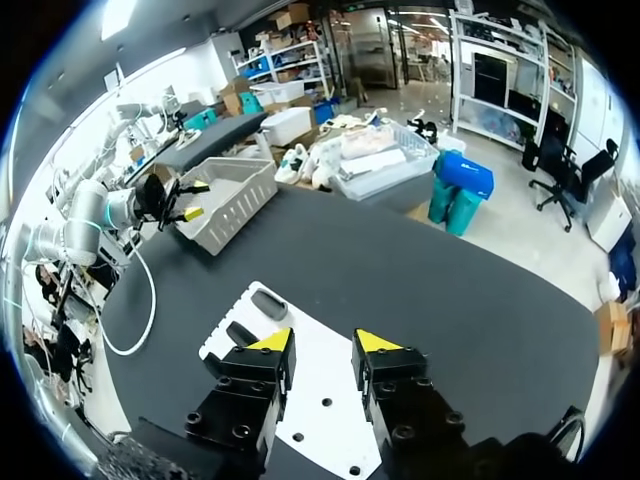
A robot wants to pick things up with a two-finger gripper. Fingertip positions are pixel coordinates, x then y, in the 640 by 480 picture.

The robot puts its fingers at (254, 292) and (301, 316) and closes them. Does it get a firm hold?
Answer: Yes

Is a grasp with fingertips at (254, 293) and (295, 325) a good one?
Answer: Yes

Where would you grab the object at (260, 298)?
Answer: [[262, 322], [283, 295]]

